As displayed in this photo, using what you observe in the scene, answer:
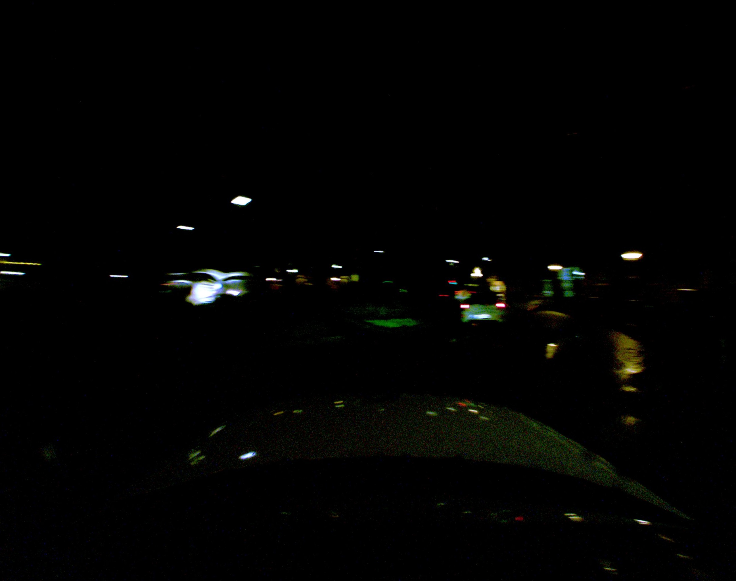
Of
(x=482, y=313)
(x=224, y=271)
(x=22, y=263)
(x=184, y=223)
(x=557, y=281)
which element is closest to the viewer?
(x=184, y=223)

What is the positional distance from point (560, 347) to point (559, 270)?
2549cm

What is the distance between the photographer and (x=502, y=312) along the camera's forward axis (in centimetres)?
1045

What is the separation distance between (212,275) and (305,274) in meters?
40.1

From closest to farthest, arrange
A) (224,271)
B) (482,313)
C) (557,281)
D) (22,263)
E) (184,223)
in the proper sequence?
(184,223)
(482,313)
(224,271)
(557,281)
(22,263)

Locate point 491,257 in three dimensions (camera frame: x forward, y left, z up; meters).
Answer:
(38.59, -16.60, 4.30)

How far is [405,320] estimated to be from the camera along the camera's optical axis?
1079 centimetres

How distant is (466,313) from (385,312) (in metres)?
3.59

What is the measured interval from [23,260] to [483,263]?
64507 millimetres

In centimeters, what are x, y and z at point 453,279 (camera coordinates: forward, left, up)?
(4016, -1166, 130)

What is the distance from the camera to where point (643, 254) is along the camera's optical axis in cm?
1776

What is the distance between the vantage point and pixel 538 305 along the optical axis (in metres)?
23.8

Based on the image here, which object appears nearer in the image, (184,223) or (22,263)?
(184,223)

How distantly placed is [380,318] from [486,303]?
4.48 metres

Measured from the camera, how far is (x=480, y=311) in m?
10.8

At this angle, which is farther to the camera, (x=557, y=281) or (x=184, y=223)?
(x=557, y=281)

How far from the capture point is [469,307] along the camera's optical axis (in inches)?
437

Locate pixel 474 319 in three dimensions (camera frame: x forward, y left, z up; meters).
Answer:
(10.92, -4.01, -1.18)

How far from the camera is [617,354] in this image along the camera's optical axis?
6624 millimetres

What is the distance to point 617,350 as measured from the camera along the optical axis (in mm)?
6968

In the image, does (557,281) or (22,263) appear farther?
(22,263)

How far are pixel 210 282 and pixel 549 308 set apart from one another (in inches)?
1026

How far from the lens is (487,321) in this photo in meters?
10.6
